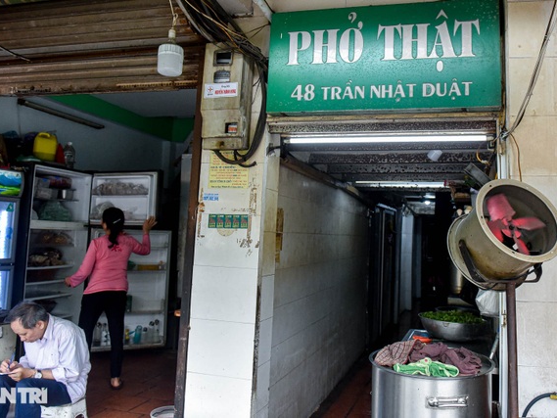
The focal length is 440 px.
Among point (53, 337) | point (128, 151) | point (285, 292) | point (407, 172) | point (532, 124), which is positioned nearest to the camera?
point (532, 124)

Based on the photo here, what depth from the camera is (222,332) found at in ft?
9.95

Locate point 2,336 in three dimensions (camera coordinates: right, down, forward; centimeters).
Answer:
(-249, 115, 395)

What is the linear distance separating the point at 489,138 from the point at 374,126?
2.58 feet

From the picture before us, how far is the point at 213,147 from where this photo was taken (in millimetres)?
3005

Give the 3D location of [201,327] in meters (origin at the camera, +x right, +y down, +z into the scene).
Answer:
(-0.54, 0.83, 3.08)

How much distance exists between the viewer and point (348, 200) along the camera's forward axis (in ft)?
19.8

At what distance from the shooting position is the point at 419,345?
284cm

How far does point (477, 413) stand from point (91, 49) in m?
3.82

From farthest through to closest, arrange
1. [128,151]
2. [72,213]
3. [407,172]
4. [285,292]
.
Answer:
[128,151], [72,213], [407,172], [285,292]

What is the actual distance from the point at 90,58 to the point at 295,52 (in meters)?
1.74

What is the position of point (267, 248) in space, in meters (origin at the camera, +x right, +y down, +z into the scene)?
(-0.08, 0.28, 3.17)

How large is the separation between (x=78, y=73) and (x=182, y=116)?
166 inches

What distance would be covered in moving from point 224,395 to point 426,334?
1800mm

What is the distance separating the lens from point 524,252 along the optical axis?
6.80 feet

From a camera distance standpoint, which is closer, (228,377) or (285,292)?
(228,377)

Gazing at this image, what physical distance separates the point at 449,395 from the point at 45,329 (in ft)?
8.78

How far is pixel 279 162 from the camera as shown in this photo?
11.1ft

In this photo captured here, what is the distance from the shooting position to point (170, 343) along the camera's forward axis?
617 centimetres

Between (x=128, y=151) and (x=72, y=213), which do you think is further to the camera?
(x=128, y=151)

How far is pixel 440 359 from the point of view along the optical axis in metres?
2.70

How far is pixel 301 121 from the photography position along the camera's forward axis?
3056 millimetres

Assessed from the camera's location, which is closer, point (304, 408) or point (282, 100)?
point (282, 100)
